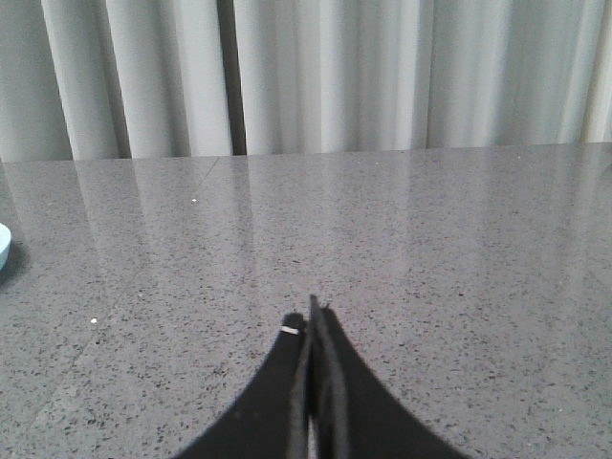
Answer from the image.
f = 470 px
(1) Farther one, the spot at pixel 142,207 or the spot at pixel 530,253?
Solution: The spot at pixel 142,207
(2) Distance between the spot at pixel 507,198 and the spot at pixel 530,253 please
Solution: 13.5 cm
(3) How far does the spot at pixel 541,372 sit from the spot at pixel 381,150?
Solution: 50.0 cm
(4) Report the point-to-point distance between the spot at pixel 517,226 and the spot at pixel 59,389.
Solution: 37.2 cm
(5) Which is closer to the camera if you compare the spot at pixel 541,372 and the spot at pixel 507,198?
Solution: The spot at pixel 541,372
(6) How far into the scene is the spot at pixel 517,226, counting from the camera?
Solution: 42.2 cm
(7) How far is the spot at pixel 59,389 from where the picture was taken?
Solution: 24.8 cm
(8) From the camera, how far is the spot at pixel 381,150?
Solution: 71.2 cm
